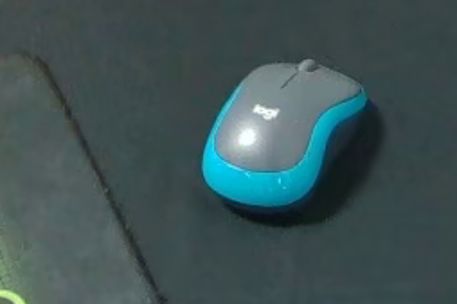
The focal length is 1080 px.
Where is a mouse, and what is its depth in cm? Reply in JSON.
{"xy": [288, 121], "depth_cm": 48.8}
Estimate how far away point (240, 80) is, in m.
0.572
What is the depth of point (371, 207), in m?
0.509
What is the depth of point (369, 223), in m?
0.502
